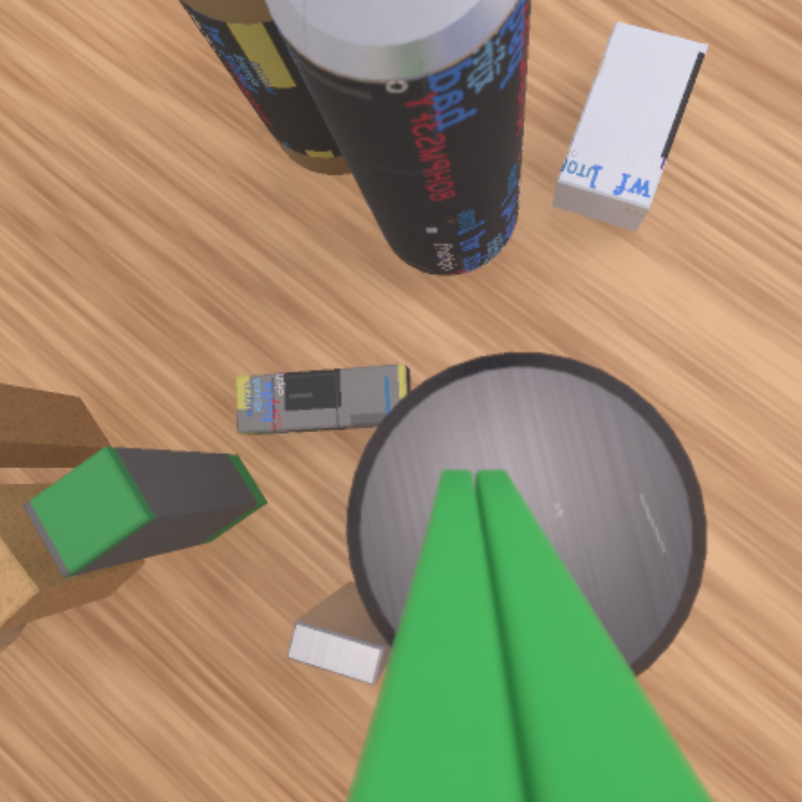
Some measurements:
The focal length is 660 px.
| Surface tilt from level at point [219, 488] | 90° |
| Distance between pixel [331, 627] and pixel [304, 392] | 8.9 centimetres |
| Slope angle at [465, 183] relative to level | 90° |
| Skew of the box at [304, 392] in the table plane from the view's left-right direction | 3° |
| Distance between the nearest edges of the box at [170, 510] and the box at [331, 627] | 4.3 centimetres |
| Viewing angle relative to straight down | 11° |
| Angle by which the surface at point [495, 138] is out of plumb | 0° |
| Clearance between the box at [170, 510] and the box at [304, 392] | 0.9 centimetres |
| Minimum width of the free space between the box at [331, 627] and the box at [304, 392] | 5.7 centimetres |
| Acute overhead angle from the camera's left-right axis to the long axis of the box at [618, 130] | 69° |
